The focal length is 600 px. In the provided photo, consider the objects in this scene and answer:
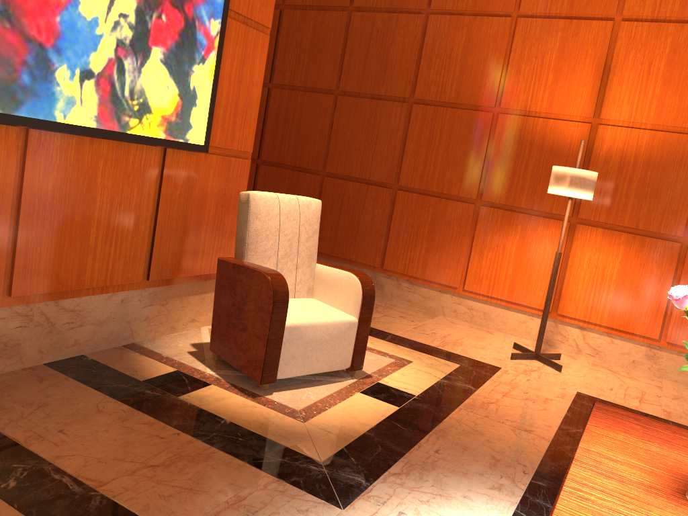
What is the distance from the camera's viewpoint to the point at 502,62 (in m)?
5.05

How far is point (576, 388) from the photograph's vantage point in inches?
156

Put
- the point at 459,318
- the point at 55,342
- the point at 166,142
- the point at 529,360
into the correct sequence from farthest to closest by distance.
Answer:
the point at 459,318 > the point at 529,360 > the point at 166,142 > the point at 55,342

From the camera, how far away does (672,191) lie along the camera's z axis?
14.7 ft

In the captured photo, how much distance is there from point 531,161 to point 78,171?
3.55 meters

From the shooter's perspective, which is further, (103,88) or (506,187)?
(506,187)

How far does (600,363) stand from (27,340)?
158 inches

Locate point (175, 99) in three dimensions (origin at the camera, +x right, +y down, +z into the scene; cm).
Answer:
(-89, -72, 315)

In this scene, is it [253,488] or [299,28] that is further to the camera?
[299,28]

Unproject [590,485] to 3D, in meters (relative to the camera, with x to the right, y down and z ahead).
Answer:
(0.60, 0.61, 1.45)

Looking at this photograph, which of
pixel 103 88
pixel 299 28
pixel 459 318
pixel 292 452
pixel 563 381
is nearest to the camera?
pixel 292 452

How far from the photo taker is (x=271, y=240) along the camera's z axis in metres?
3.39

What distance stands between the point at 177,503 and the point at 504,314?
12.2 ft

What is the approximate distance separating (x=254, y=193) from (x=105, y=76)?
976 mm

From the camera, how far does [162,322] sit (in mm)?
3559

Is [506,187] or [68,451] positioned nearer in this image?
[68,451]

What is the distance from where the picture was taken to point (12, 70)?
2.38m

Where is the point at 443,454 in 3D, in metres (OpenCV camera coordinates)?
(0.45, 0.99, 2.67)

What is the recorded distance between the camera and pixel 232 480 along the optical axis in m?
2.18

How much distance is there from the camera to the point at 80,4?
2.58m

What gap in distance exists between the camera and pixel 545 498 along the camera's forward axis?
243cm

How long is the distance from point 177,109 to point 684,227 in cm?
371

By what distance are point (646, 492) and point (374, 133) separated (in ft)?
14.7
